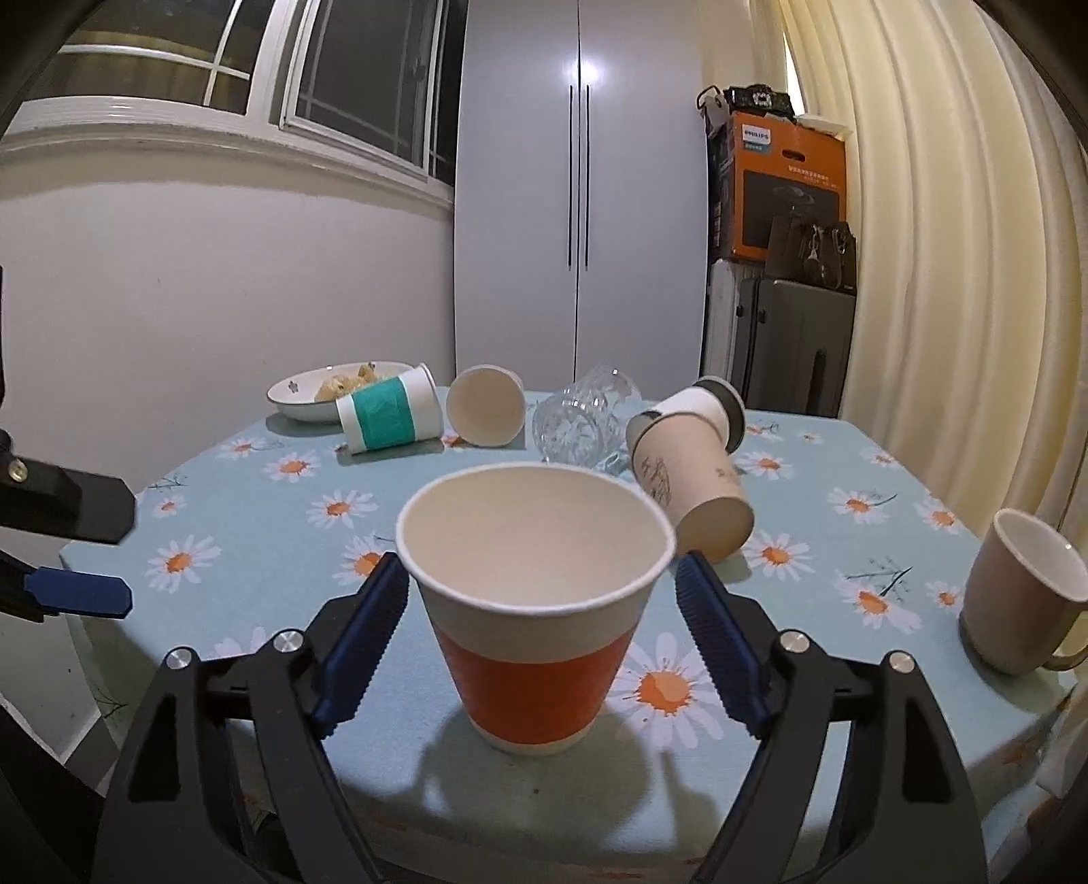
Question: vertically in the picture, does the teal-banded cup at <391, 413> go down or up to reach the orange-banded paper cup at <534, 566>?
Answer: down

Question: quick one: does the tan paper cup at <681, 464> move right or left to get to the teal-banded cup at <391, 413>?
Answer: left

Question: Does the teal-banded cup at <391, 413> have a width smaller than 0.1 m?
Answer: Yes.

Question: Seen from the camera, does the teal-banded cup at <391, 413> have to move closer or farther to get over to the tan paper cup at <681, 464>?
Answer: closer

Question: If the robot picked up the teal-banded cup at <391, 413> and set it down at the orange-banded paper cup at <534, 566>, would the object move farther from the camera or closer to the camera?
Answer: closer

